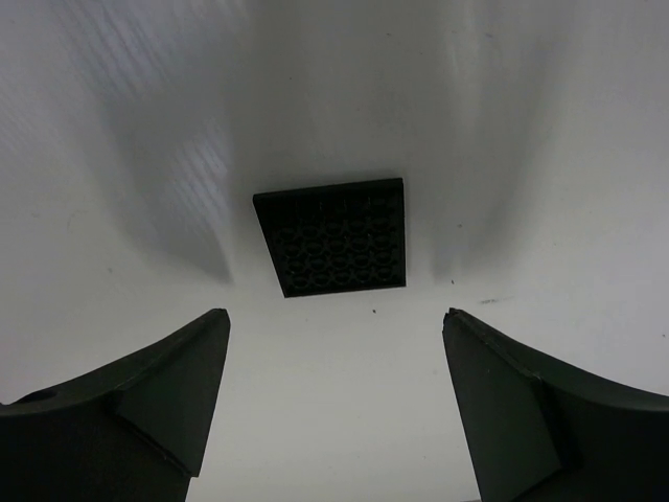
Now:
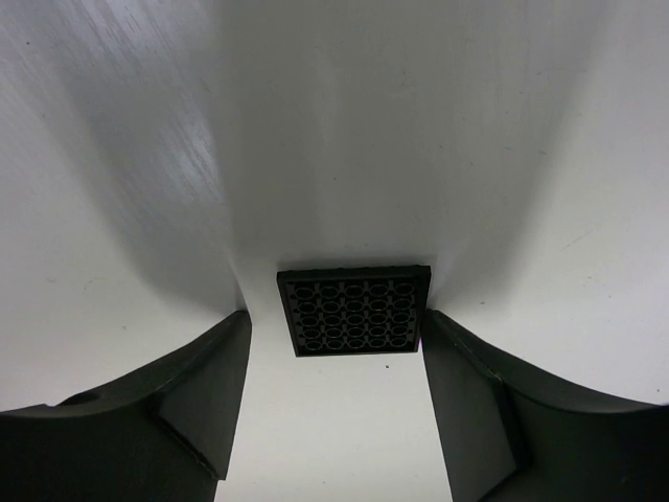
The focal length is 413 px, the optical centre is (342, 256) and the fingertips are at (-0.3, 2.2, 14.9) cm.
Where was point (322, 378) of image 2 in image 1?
[312, 324]
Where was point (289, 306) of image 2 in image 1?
[270, 235]
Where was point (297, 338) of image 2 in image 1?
[283, 275]
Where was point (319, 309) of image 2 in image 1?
[300, 237]
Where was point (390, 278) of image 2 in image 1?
[366, 195]
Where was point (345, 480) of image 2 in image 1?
[354, 464]
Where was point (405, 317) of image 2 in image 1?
[386, 242]
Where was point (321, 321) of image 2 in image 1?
[304, 253]
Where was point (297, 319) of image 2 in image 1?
[280, 252]
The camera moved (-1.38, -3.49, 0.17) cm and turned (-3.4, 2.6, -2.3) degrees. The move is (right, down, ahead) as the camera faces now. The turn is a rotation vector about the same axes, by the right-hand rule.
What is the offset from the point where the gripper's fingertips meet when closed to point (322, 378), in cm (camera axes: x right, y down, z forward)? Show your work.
In image 1: (312, 324)
Lens distortion: small
With the camera's turn undone = (312, 324) rotated by (3.4, -2.6, 2.3) degrees = (291, 298)
Disparity in y = 298 − 378 = -80 px
Pixels from centre = 298 − 256 = 42 px
Depth = (focal length × move down − pixels from centre × move ahead) ÷ disparity = (413 × (-3.49) − 42 × 0.17) ÷ (-80) = (-1441.37 − 7.14) ÷ (-80) = -1448.51 ÷ (-80) = 18.1 cm
Right of the camera = (x − centre x) × depth ÷ focal length = (322 − 342) × 18.1 ÷ 413 = -0.9 cm
Down from the camera = (y − centre y) × depth ÷ focal length = (378 − 256) × 18.1 ÷ 413 = 5.3 cm
From the fingertips = (right, down, depth) − fingertips = (-0.9, 5.3, 18.1) − (-0.3, 2.2, 14.9) = (-0.6, 3.1, 3.2) cm
Would closing now pinch that exact spot? no
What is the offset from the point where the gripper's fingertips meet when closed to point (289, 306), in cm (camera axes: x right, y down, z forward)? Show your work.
In image 1: (270, 235)
Lens distortion: small
With the camera's turn undone = (270, 235) rotated by (3.4, -2.6, 2.3) degrees = (252, 207)
Disparity in y = 207 − 306 = -99 px
Pixels from centre = 207 − 256 = -49 px
Depth = (focal length × move down − pixels from centre × move ahead) ÷ disparity = (413 × (-3.49) − (-49) × 0.17) ÷ (-99) = (-1441.37 − (-8.33)) ÷ (-99) = -1433.04 ÷ (-99) = 14.5 cm
Right of the camera = (x − centre x) × depth ÷ focal length = (289 − 342) × 14.5 ÷ 413 = -1.9 cm
Down from the camera = (y − centre y) × depth ÷ focal length = (306 − 256) × 14.5 ÷ 413 = 1.8 cm
From the fingertips = (right, down, depth) − fingertips = (-1.9, 1.8, 14.5) − (-0.3, 2.2, 14.9) = (-1.6, -0.4, -0.4) cm
Would closing now pinch that exact spot? yes
